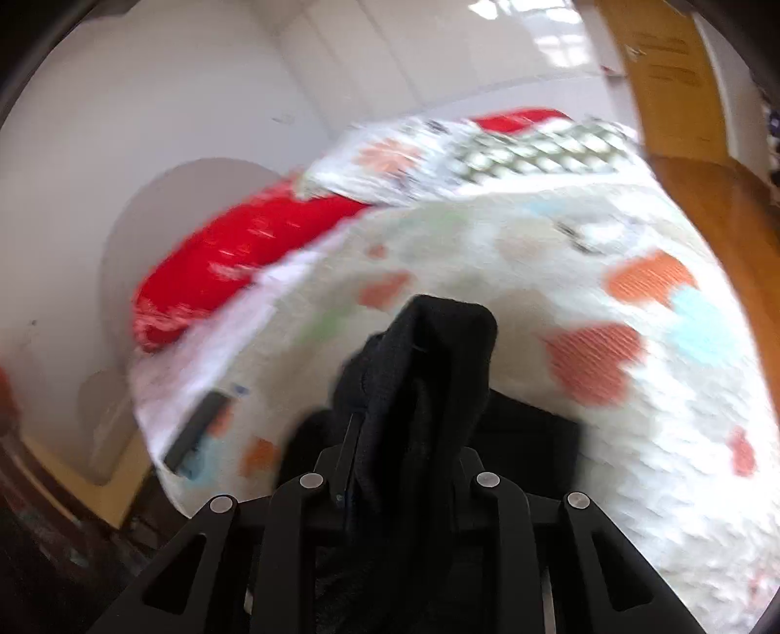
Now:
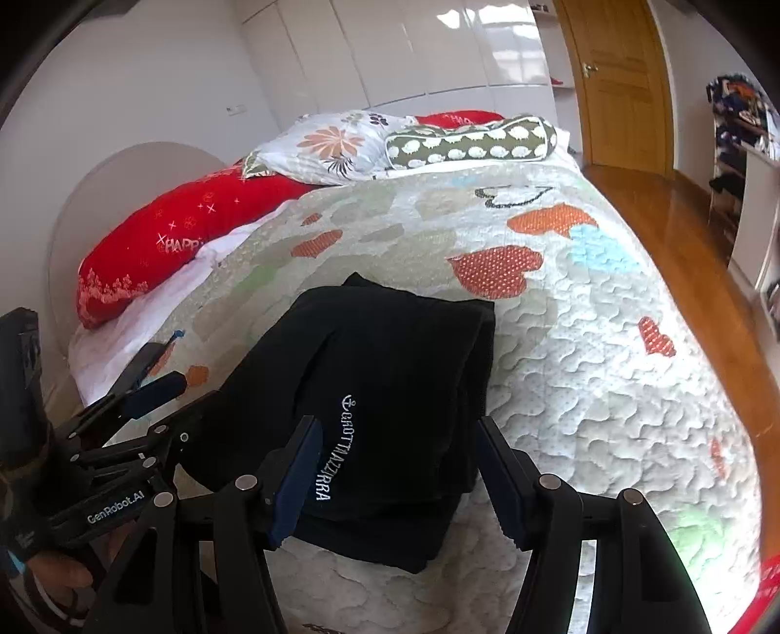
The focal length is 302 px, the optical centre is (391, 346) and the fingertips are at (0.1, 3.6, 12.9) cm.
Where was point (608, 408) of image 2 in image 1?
[684, 557]
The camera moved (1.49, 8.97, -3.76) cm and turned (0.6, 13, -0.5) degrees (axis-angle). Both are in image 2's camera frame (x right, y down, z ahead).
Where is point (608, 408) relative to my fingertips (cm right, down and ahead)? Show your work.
Match in image 1: (684, 557)
Lens distortion: too large to triangulate
Depth ≈ 15.2 cm
Right of the camera ≈ 13.7 cm
Down from the camera ≈ 3.9 cm
From the fingertips = (right, down, depth) − fingertips = (13.7, 3.9, 15.2) − (0.1, 3.6, 12.9) = (13.6, 0.3, 2.3) cm
Is that point where the fingertips would close? no
